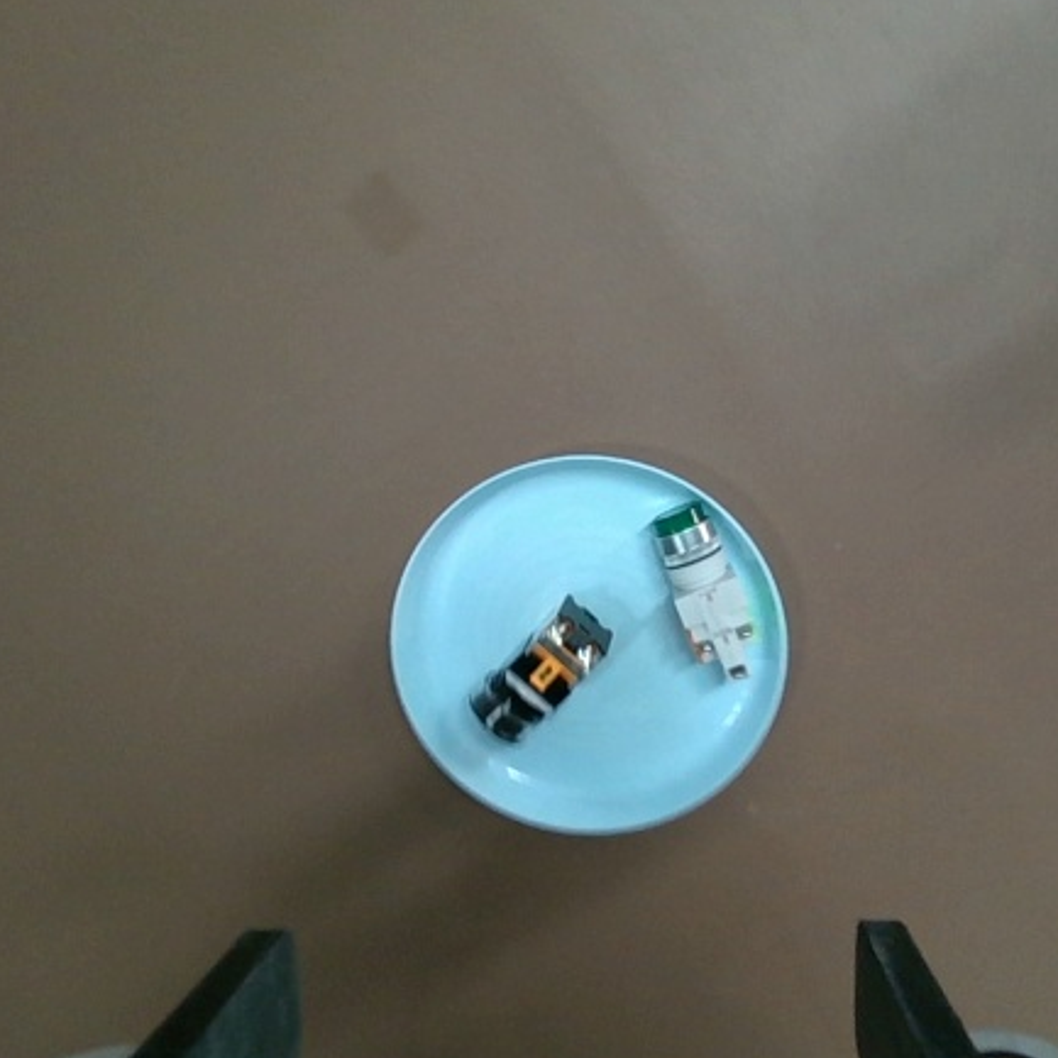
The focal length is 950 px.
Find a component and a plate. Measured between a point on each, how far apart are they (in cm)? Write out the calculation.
Component: at (524, 692), depth: about 42.8 cm
Plate: at (653, 734), depth: about 46.8 cm
Offset in the image plane: about 6.4 cm
Depth offset = 46.8 - 42.8 = 4.0 cm
Straight-line distance = sqrt(offset in the image plane^2 + depth offset^2) = sqrt(6.4^2 + 4.0^2) = 7.5 cm
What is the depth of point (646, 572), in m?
0.45
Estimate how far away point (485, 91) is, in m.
0.40
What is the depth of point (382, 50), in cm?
39.5
